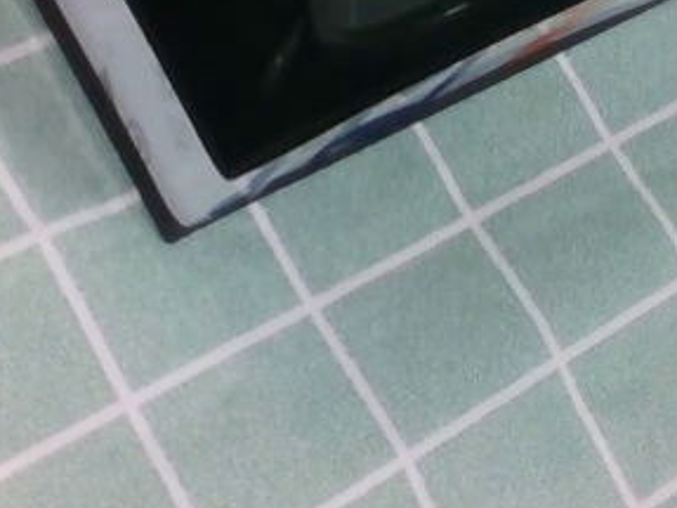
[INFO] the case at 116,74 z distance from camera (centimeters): 29.3
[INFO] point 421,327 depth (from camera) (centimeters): 32.0
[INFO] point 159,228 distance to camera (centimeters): 30.4
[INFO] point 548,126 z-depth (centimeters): 34.6
